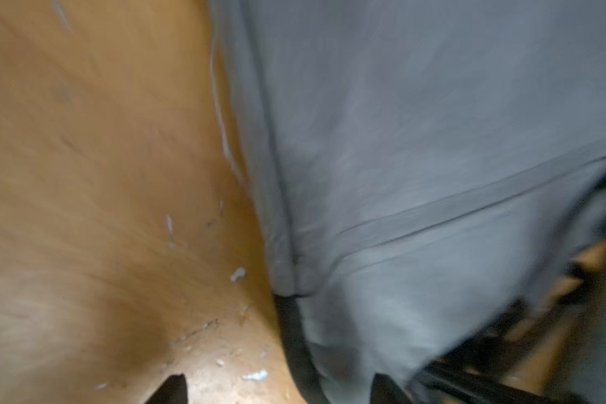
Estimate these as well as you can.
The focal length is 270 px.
As viewed from the wrist camera, by how much is the grey laptop bag @ (445, 155) above or below the gripper's line, in centimetres? Answer in a sentence.
Answer:
The vertical component of the grey laptop bag @ (445, 155)'s offset from the gripper axis, in the wrist image, is 6.0 cm up.
gripper to the grey laptop bag @ (445, 155): go left or go right? Answer in a sentence.
Answer:
Relative to my fingers, the grey laptop bag @ (445, 155) is on my right.
what's the forward distance to the grey laptop bag @ (445, 155) from the fingertips along the tool axis
Answer in centimetres. Answer in a sentence.
Answer:
To be level with the grey laptop bag @ (445, 155), the gripper must still advance 5.9 cm.
